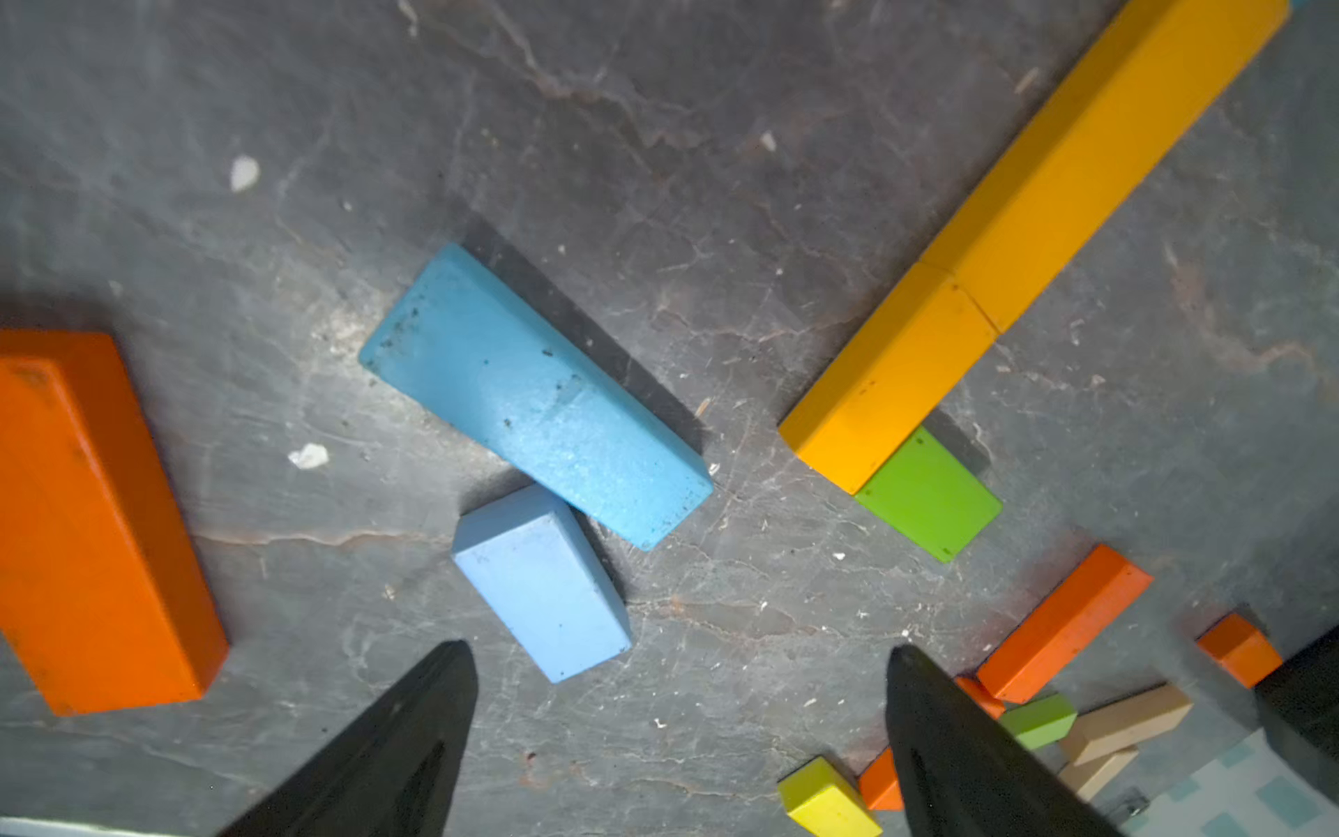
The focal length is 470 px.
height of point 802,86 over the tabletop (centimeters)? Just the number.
0.0

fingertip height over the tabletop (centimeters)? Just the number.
5.6

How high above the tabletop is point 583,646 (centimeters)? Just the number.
1.5

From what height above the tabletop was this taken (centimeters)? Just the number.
11.4

